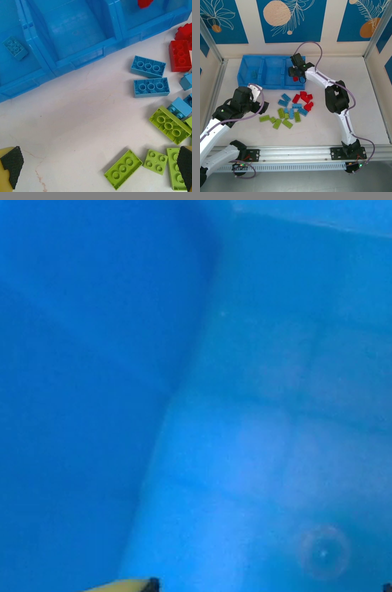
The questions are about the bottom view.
real distance the spot at x=275, y=278 to the spot at x=70, y=335:
8.4 centimeters
measured depth of the spot at x=155, y=442:
19.5 centimeters
the spot at x=227, y=568 z distance from camera:
17.9 centimeters
the spot at x=70, y=335 range from camera:
14.4 centimeters
the spot at x=272, y=319 depth from viewpoint:
19.5 centimeters
depth at the spot at x=341, y=337:
18.6 centimeters
distance camera to the spot at x=360, y=528:
17.1 centimeters
the spot at x=275, y=278 depth value:
19.7 centimeters
